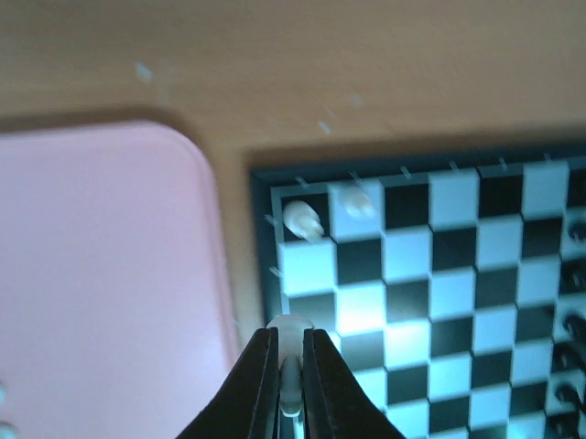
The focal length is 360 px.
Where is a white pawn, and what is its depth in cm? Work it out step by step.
Position in the image: (299, 219)
Edge pixels: (287, 205), (320, 238)
Size in pixels = sqrt((320 - 287)^2 + (238 - 205)^2) = 47 px
Physical size ≈ 2.8 cm
Depth = focal length * physical size / size in pixels = 360 * 2.8 / 47 = 21.4 cm
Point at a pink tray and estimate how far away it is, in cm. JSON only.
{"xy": [119, 347], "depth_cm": 22.3}
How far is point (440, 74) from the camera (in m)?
0.22
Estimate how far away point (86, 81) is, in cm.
19.2
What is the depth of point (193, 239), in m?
0.22
